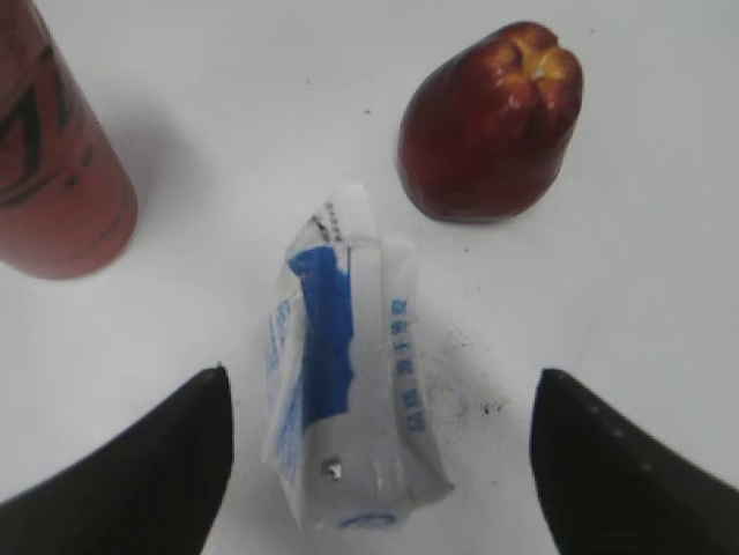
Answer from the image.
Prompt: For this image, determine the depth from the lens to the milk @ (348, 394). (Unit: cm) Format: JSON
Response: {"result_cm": 12.7}

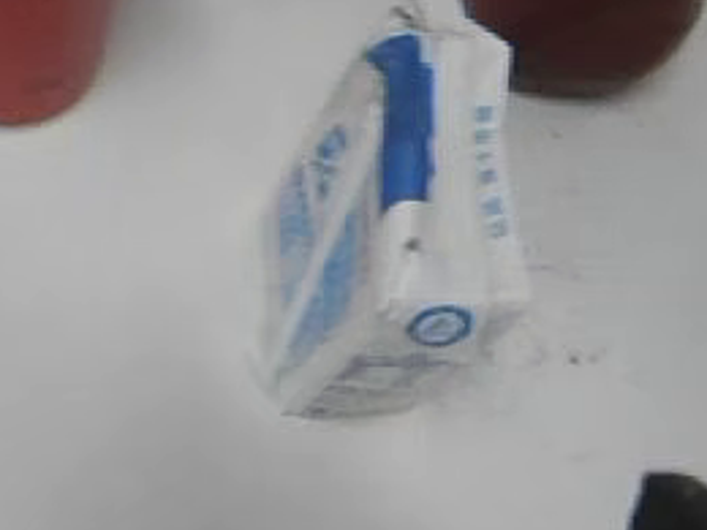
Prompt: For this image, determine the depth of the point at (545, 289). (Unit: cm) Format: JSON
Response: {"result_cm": 41.4}

